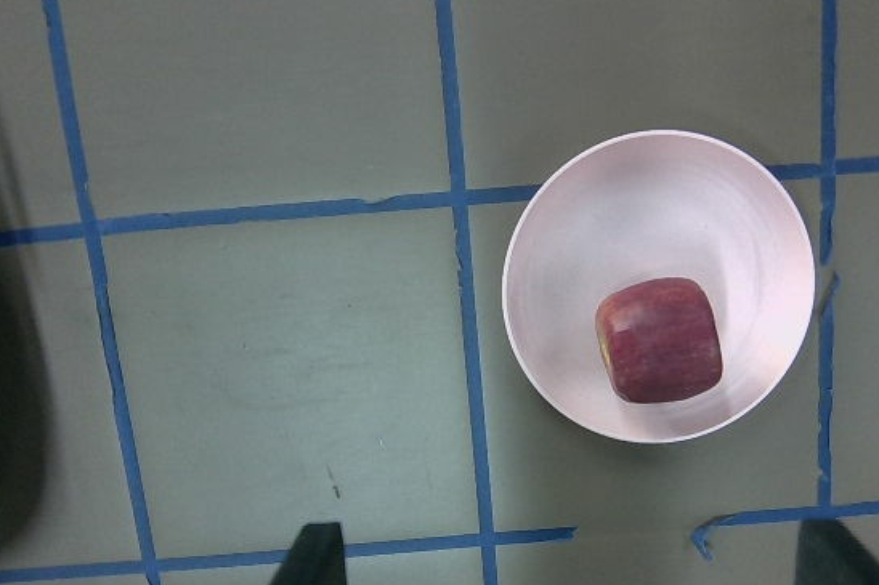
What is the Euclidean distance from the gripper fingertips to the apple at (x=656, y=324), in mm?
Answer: 279
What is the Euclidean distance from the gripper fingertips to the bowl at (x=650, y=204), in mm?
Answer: 357
